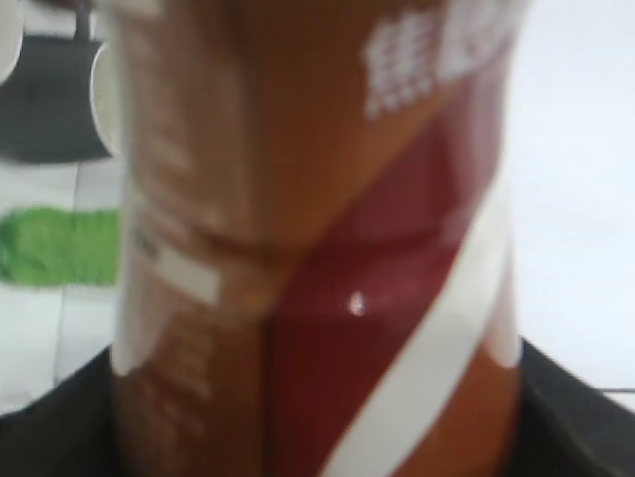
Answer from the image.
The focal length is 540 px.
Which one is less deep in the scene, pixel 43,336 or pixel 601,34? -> Pixel 43,336, I think.
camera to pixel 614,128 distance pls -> Somewhere near 52.7 cm.
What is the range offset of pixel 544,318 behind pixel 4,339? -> My estimate is 16.1 cm.
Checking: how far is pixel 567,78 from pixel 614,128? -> Looks like 6.8 cm.
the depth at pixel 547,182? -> About 53.3 cm.
